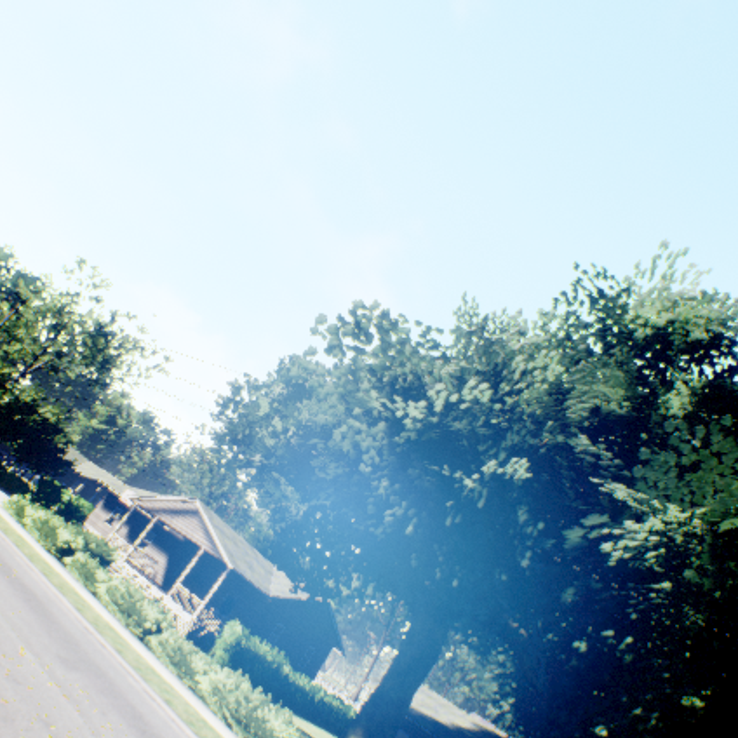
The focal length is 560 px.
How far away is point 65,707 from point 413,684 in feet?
46.4

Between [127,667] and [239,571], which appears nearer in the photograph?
[127,667]

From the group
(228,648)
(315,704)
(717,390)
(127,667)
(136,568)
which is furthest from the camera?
(136,568)

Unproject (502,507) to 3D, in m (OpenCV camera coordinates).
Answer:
(3.76, 4.09, 16.16)

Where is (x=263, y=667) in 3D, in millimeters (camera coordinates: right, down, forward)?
(-5712, 16303, 28051)

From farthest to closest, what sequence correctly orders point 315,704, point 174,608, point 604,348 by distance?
point 315,704
point 174,608
point 604,348

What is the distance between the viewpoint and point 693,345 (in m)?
20.8

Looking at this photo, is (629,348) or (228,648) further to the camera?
(228,648)

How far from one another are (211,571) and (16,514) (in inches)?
541

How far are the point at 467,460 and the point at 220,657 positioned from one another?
19315 millimetres

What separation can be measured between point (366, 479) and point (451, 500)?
3.30 metres

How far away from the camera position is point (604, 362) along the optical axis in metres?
22.2

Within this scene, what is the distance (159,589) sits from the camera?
104 feet

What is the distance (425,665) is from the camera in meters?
20.2

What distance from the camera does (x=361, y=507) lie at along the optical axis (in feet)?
62.9

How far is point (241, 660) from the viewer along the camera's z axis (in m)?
26.6

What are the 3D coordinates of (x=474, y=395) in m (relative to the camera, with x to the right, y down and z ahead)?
(3.15, 0.97, 17.64)

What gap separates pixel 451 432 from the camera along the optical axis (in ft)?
54.8

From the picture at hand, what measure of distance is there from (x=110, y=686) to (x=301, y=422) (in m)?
11.3

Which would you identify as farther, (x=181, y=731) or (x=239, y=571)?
(x=239, y=571)

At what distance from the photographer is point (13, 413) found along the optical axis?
38349 mm

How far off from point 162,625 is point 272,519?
5834 mm

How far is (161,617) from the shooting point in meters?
19.5
